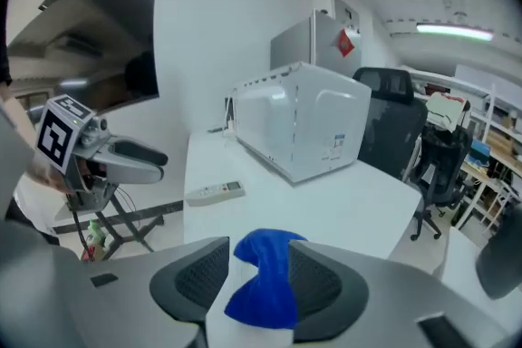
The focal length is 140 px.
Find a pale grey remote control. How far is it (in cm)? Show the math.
Pixel: (210, 195)
Edges: (186, 201), (243, 186)
Size in pixels = sqrt((243 - 186)^2 + (201 - 186)^2) = 59 px
True size ≈ 12.2 cm
Distance from the camera = focal length * true size / size in pixels = 140 * 12.2 / 59 = 28.9 cm
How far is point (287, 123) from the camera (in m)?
0.269
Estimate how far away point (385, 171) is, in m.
0.598
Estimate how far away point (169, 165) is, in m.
0.996
